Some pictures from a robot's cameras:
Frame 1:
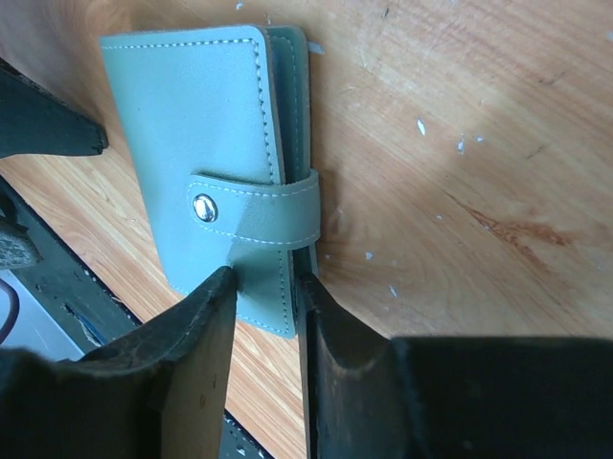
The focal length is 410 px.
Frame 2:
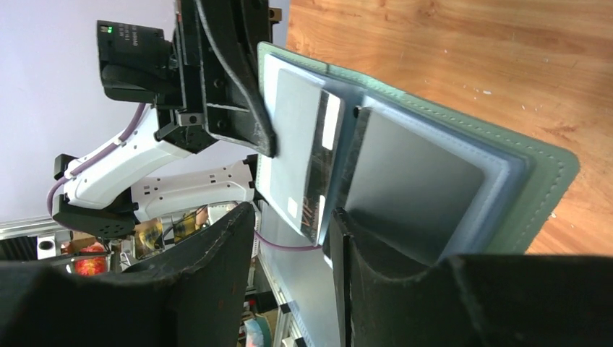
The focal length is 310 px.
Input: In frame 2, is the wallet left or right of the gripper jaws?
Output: Right
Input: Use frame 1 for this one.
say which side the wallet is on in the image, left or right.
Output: Left
